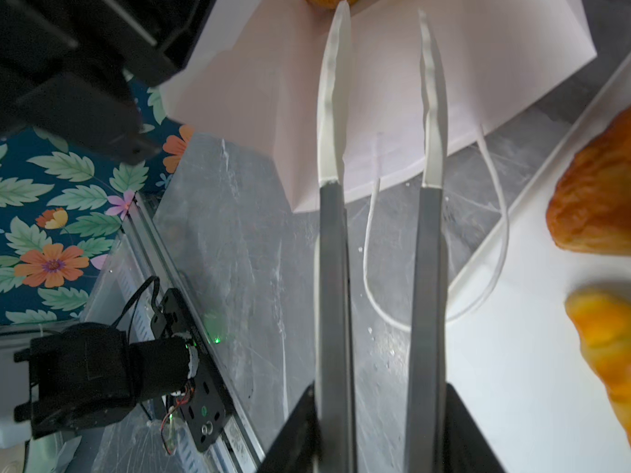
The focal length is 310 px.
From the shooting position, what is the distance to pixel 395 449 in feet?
0.839

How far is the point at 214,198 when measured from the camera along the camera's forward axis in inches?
18.72

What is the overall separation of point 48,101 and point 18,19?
2.1 cm

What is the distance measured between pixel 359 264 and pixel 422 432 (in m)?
0.227

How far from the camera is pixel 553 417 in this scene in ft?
0.590

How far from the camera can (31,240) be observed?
1.989 feet

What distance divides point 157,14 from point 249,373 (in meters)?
0.343

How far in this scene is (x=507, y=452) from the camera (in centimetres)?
19.7

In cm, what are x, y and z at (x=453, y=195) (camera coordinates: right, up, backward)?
(11.4, 3.2, -24.0)

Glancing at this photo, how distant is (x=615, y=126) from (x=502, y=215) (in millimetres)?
85

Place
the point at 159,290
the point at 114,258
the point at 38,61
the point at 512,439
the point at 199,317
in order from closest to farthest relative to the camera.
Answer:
the point at 38,61
the point at 512,439
the point at 199,317
the point at 159,290
the point at 114,258

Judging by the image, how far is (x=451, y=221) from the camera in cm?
24.0

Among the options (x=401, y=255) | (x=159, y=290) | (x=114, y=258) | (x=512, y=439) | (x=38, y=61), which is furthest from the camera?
(x=114, y=258)

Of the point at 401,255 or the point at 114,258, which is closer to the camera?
the point at 401,255

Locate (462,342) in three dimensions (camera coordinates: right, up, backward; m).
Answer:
(0.112, -0.076, -0.223)

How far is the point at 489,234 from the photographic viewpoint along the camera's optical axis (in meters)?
0.209

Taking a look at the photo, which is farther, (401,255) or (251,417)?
(251,417)

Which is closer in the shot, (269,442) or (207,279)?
(269,442)

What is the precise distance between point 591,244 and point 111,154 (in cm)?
22.8

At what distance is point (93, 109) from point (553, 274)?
9.70 inches

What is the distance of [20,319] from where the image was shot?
67.3cm

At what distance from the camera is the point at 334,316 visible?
8.3 centimetres

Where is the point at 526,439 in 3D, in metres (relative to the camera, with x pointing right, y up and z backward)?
(0.140, -0.128, -0.189)
